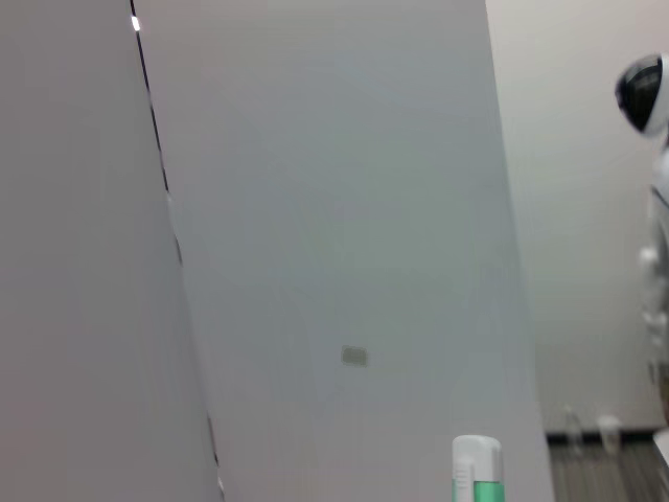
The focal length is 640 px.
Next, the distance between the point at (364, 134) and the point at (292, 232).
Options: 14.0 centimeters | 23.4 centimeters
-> 14.0 centimeters
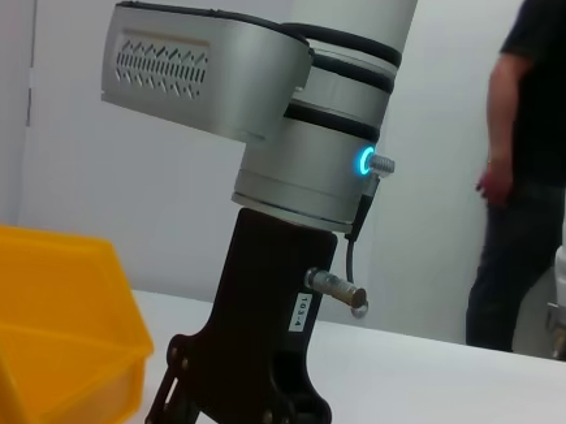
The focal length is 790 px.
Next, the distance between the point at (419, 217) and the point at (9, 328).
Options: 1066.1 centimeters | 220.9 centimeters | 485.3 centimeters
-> 220.9 centimeters
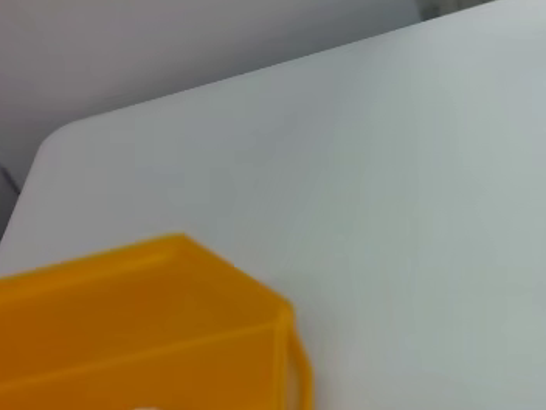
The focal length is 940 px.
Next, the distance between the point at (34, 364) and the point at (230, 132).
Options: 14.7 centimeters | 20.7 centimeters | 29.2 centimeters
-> 29.2 centimeters
